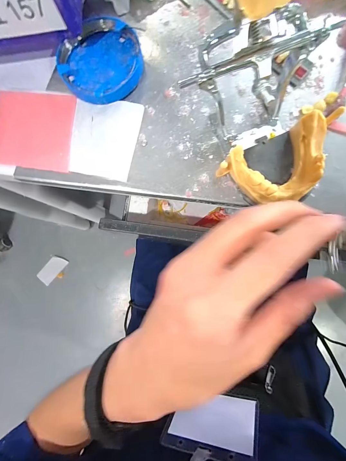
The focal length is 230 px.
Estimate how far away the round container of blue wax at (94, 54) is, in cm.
21.6
